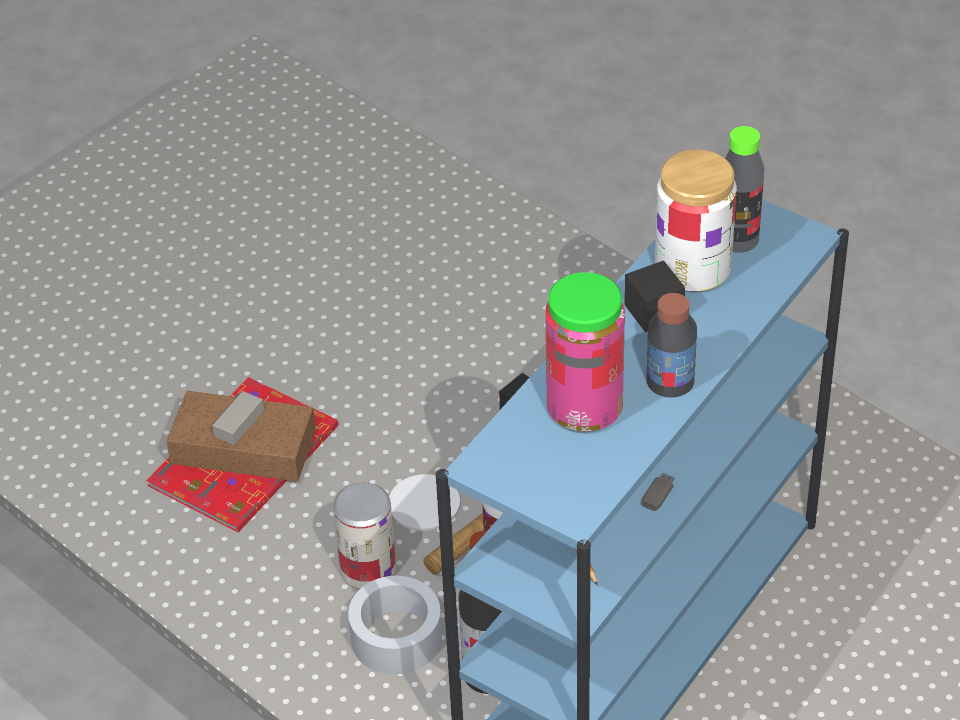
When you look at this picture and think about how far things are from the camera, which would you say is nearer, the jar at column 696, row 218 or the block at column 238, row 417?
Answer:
the jar
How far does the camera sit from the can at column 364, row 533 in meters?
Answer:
approx. 2.64 meters
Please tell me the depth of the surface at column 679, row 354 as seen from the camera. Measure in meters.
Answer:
approx. 2.22 meters
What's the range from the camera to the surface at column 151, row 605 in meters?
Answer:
approx. 2.71 meters
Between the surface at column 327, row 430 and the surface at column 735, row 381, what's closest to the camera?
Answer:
the surface at column 735, row 381
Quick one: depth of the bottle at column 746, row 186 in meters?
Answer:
approx. 2.34 meters
